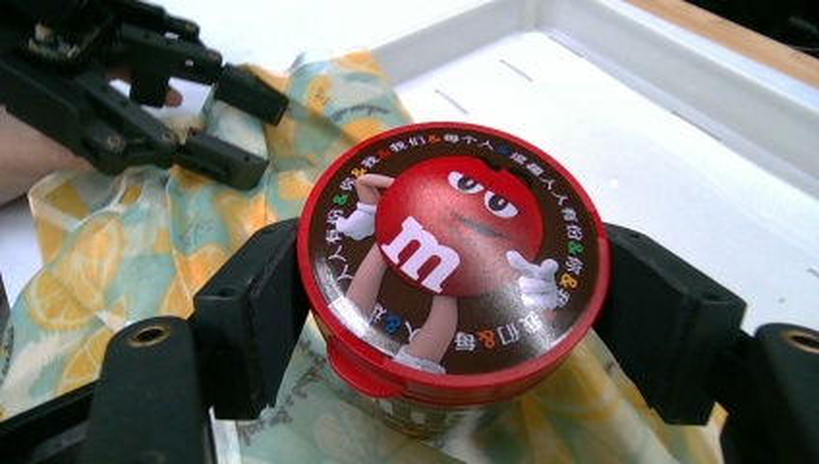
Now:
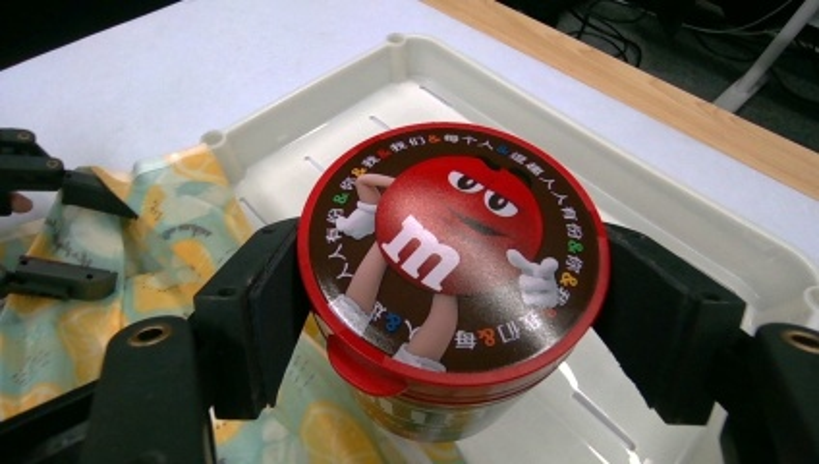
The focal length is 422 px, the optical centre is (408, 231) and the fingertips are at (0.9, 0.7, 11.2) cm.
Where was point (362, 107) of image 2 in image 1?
[487, 52]
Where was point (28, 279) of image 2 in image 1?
[194, 151]
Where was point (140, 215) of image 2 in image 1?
[302, 103]
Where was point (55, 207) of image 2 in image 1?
[209, 99]
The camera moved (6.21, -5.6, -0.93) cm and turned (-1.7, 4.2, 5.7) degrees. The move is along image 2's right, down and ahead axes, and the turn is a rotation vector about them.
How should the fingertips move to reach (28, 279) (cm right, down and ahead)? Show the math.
In image 1: (194, 151)
Lens distortion: small
With the camera's turn undone = (194, 151) rotated by (1.7, -4.2, -5.7) degrees = (144, 159)
Shift in y = 159 - 279 = -120 px
Pixels from centre = 159 - 231 = -72 px
Depth = (focal length · move down - pixels from centre · move ahead) / shift = (422 · (-5.6) - (-72) · (-0.93)) / (-120) = (-2363.2 - 66.96) / (-120) = -2430.16 / (-120) = 20.3 cm
Right of the camera ≈ -18.5 cm
Down from the camera ≈ 2.3 cm
From the fingertips = (right, down, depth) - fingertips = (-18.5, 2.3, 20.3) - (0.9, 0.7, 11.2) = (-19.4, 1.6, 9.1) cm
Is that point where the fingertips would close? no
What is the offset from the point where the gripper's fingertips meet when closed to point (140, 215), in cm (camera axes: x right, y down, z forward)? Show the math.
In image 1: (302, 103)
Lens distortion: small
With the camera's turn undone = (302, 103) rotated by (1.7, -4.2, -5.7) degrees = (254, 99)
Shift in y = 99 - 215 = -116 px
Pixels from centre = 99 - 231 = -132 px
Depth = (focal length · move down - pixels from centre · move ahead) / shift = (422 · (-5.6) - (-132) · (-0.93)) / (-116) = (-2363.2 - 122.76) / (-116) = -2485.96 / (-116) = 21.4 cm
Right of the camera ≈ -13.8 cm
Down from the camera ≈ -0.8 cm
From the fingertips = (right, down, depth) - fingertips = (-13.8, -0.8, 21.4) - (0.9, 0.7, 11.2) = (-14.7, -1.5, 10.2) cm
Is that point where the fingertips would close? no
